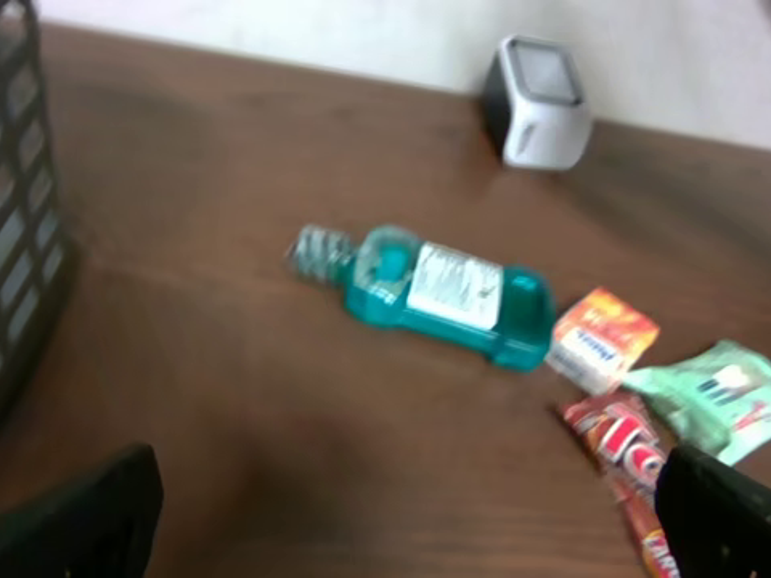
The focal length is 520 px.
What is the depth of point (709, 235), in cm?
52.6
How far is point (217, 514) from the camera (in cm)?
24.1
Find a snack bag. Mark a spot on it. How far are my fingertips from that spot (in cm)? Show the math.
Where the fingertips would meet: at (399, 474), depth ≈ 9.5 cm
Snack bag: at (603, 336), depth ≈ 34.8 cm
Ahead = object depth − fingertip depth = 34.8 − 9.5 = 25.3 cm
Right of the fingertips ≈ 13.3 cm
Down from the fingertips ≈ -0.3 cm
Distance = √(ahead² + right² + down²) = √(25.3² + 13.3² + (-0.3)²) = 28.6 cm
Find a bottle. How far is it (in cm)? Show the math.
Pixel: (421, 288)
Opposite edges: (293, 246), (551, 330)
Span in pixels = √((551 − 293)² + (330 − 246)²) = 271 px
Physical span ≈ 17.6 cm
Distance from the camera = focal length × physical span / span in pixels = 520 × 17.6 / 271 = 33.8 cm
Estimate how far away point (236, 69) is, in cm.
54.6
